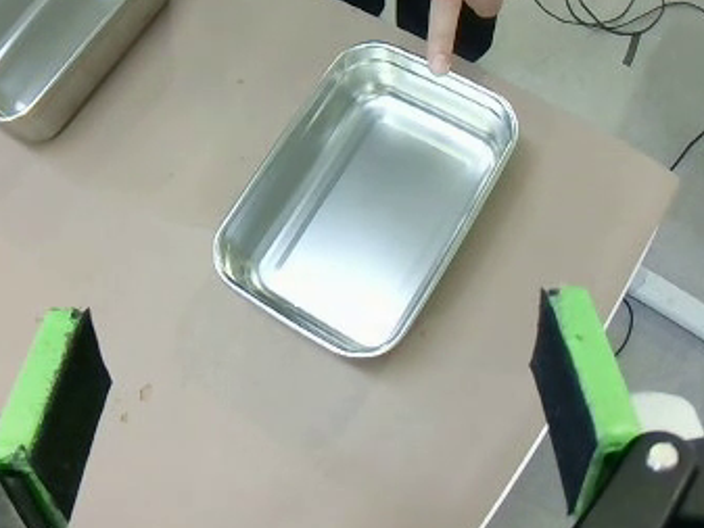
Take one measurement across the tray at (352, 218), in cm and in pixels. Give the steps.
Real size ≈ 18.2 cm
Edge pixels: (288, 322), (435, 77)
Size in the image = √((435 − 288)² + (322 − 77)²) = 286 px
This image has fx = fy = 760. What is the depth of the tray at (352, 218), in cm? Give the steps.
Distance = focal length × real size ÷ size in the image = 760 × 18.2 ÷ 286 = 48.4 cm
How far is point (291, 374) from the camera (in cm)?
45.6
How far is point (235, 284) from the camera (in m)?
0.44
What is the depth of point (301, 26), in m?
0.56
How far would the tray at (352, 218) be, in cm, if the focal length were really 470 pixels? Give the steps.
Distance = focal length × real size ÷ size in the image = 470 × 18.2 ÷ 286 = 29.9 cm
